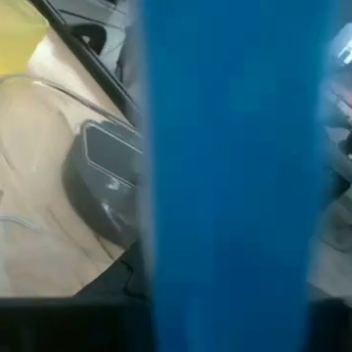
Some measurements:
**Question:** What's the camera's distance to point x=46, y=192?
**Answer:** 0.263 m.

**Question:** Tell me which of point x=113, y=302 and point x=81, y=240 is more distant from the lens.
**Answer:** Point x=81, y=240.

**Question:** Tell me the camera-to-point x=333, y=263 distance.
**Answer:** 2.437 m.

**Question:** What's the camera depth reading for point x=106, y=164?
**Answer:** 0.292 m.

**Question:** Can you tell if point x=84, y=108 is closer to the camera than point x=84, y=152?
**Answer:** No.

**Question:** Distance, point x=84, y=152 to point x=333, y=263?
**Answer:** 2.576 m.

